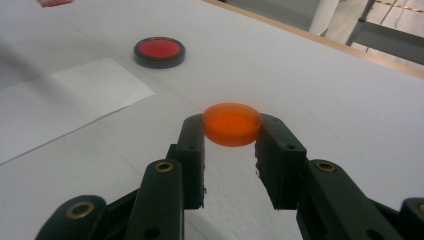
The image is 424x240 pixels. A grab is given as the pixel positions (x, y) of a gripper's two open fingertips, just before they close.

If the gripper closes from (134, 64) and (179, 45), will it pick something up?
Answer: Yes

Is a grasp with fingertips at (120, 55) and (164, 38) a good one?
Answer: No

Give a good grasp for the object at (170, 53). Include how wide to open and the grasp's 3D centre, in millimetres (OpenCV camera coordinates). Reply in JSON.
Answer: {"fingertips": [[126, 54], [192, 54]], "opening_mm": 90, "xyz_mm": [-71, -90, 301]}

